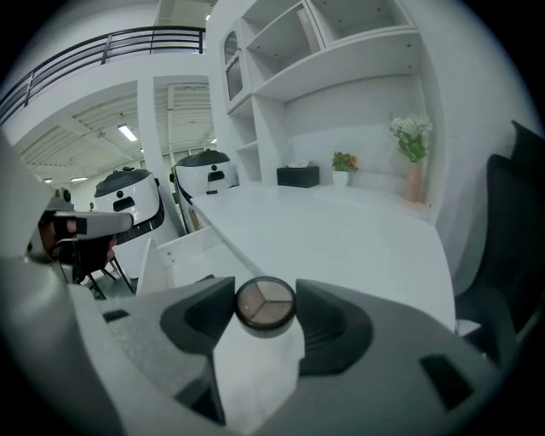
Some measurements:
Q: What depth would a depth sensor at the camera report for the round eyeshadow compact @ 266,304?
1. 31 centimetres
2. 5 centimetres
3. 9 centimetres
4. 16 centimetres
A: 3. 9 centimetres
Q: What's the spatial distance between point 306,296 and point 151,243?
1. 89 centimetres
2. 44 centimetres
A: 2. 44 centimetres
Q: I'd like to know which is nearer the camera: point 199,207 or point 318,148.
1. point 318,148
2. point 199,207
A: 2. point 199,207
